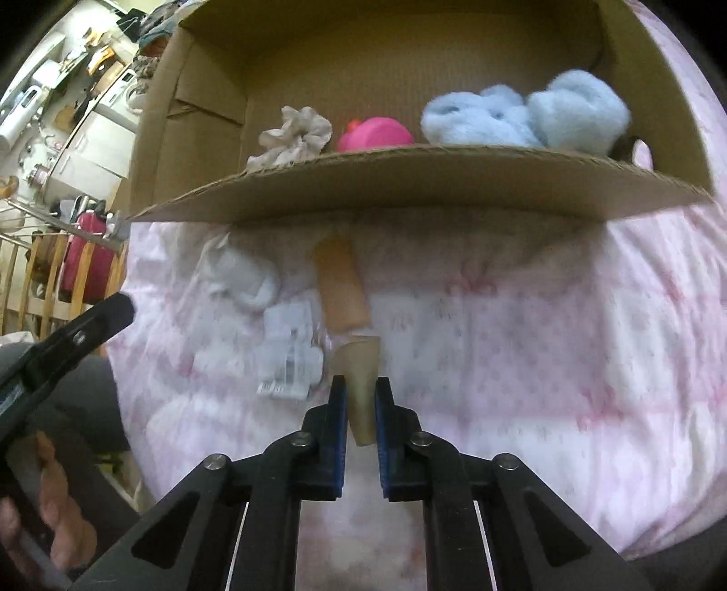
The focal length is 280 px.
Could you work out the distance between the surface at [260, 166] and the surface at [588, 219]?
[a] 0.202 m
[b] 0.112 m
[c] 0.062 m

a

Tell me the distance between the camera and the surface at [369, 174].
[a] 0.083 m
[b] 0.052 m

a

Depth of the surface at [366, 526] from the viewer?
[a] 0.456 m
[b] 0.105 m
[c] 0.219 m

b

